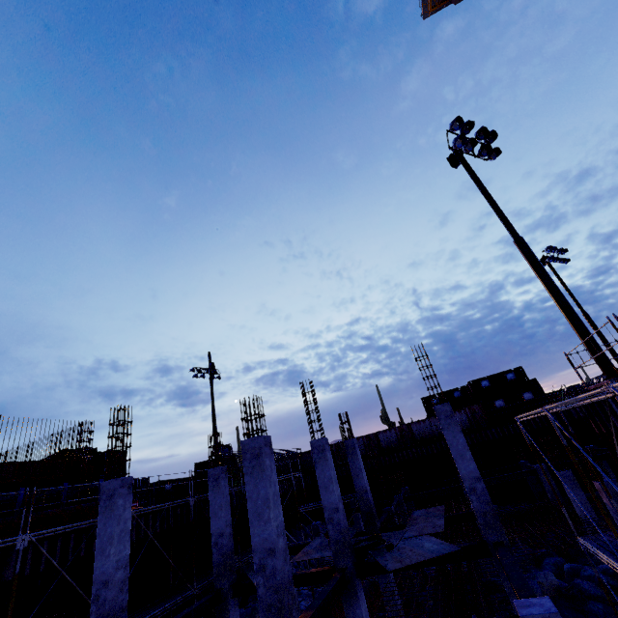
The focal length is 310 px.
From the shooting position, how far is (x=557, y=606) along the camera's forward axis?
12000 mm

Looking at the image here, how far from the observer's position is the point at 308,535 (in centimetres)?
2805

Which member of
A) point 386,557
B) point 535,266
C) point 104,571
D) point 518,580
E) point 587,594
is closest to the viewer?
point 518,580

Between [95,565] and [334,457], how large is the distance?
106 feet

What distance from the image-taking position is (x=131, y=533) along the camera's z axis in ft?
49.2

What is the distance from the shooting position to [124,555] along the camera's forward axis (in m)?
8.73

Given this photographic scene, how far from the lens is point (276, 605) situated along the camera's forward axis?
6570 mm

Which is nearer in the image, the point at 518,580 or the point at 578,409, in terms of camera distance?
the point at 518,580

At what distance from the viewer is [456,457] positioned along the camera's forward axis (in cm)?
1051

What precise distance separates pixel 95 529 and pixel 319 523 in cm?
1295

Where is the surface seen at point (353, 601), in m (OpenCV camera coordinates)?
(1.47, 9.56, 10.11)

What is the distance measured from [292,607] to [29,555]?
1115cm

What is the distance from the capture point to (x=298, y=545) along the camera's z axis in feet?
52.1

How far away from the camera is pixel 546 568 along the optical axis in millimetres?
16359

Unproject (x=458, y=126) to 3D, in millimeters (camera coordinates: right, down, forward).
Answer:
(6476, -7902, 13414)

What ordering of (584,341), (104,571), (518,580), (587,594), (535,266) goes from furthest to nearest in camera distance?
(587,594) → (535,266) → (584,341) → (104,571) → (518,580)

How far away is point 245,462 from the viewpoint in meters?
7.99

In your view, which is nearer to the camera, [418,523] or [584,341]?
[584,341]

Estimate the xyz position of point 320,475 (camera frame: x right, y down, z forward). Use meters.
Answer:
(0.43, 6.41, 11.90)

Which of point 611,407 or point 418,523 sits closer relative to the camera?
point 611,407

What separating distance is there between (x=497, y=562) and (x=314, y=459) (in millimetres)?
6390

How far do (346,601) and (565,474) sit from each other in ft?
46.8

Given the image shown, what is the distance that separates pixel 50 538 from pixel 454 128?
77.5ft
